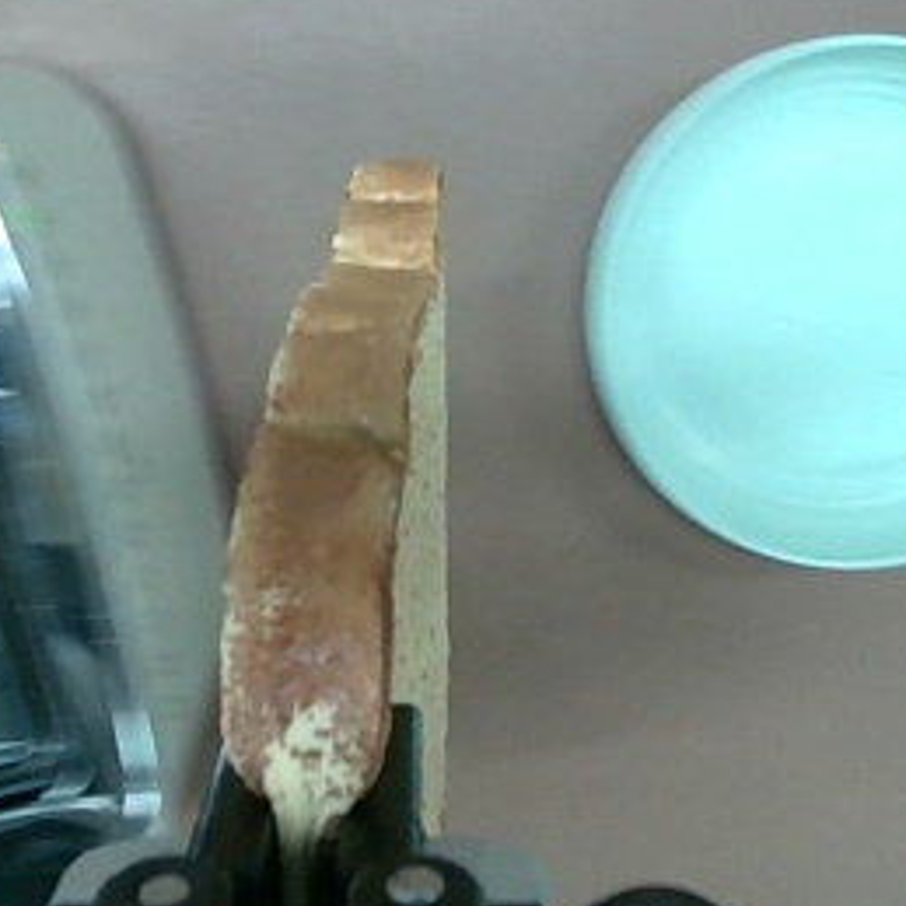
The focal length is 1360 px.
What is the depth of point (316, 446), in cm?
14.8
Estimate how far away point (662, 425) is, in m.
0.515
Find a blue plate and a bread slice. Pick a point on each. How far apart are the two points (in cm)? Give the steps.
Blue plate: pixel (865, 253), depth ≈ 51.3 cm
Bread slice: pixel (337, 568), depth ≈ 13.6 cm
Difference in the image plane ≈ 18.4 cm
Depth difference = 51.3 - 13.6 = 37.7 cm
Straight-line distance = sqrt(difference in the image plane^2 + depth difference^2) = sqrt(18.4^2 + 37.7^2) = 42.0 cm
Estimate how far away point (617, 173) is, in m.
0.517
